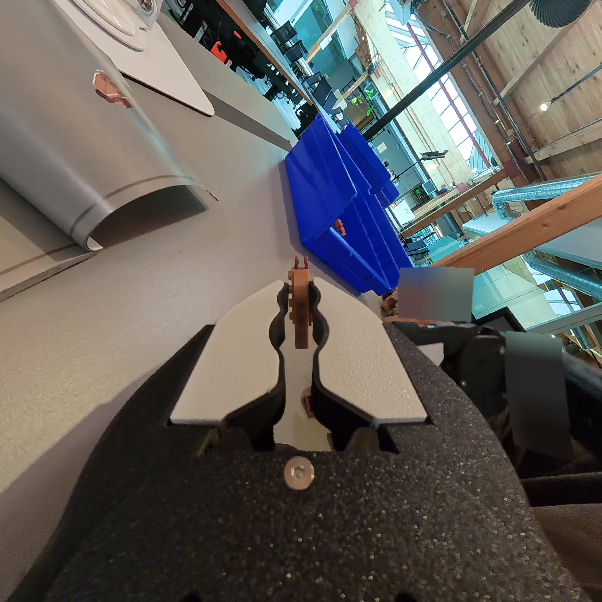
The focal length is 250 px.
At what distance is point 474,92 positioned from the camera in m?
4.637

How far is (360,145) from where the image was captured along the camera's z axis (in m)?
0.933

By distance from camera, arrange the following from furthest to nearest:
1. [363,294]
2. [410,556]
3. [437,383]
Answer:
[363,294], [437,383], [410,556]

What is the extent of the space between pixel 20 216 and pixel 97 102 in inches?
2.40

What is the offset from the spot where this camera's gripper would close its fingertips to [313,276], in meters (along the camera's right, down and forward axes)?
(0.018, -0.024, 0.204)

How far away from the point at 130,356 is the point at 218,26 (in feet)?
7.441

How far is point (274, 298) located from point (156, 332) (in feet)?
0.258

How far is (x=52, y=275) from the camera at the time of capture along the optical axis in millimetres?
117

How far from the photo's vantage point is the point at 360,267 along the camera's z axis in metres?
0.402

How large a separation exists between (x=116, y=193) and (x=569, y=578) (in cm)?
16.4

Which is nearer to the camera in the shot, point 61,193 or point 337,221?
point 61,193

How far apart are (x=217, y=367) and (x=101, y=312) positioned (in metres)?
0.088

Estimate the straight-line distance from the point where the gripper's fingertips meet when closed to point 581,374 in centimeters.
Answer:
18.0

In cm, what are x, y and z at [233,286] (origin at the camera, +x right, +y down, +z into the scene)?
(-5.6, -1.2, 21.1)

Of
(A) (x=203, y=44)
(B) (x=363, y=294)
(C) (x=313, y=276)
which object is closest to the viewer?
(C) (x=313, y=276)

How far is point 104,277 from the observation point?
133mm

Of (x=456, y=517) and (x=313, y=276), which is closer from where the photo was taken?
(x=456, y=517)

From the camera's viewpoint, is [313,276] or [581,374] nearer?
[581,374]

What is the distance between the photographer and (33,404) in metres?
0.093

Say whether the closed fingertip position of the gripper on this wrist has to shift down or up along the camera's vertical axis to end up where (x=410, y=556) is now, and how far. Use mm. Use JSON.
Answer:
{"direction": "down", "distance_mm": 50}

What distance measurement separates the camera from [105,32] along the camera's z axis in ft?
0.761

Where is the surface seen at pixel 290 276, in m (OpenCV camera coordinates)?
(-0.006, -0.013, 0.137)

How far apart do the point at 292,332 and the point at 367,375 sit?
17.1 centimetres

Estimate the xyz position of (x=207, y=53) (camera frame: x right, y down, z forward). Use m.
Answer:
(-0.168, -0.443, 0.452)

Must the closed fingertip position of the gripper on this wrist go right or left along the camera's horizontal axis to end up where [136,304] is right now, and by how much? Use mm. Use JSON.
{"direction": "left", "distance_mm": 90}

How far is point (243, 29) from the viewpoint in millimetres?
1608

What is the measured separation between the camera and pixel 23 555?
0.251 feet
